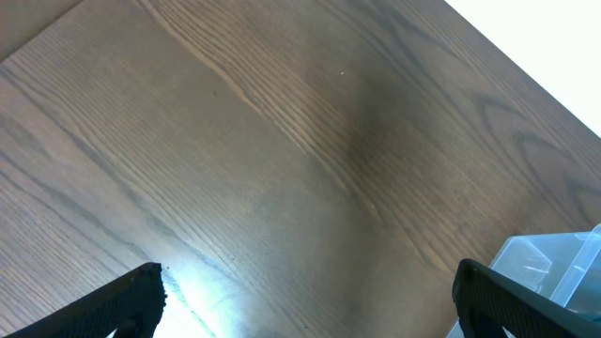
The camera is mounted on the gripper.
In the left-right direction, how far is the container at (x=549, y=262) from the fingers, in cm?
30.5 cm to the right.

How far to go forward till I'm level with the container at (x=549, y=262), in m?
Roughly 0.213 m ahead of the tips.

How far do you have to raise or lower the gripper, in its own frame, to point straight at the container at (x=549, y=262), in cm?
It's 19.3 cm down in the gripper's frame.

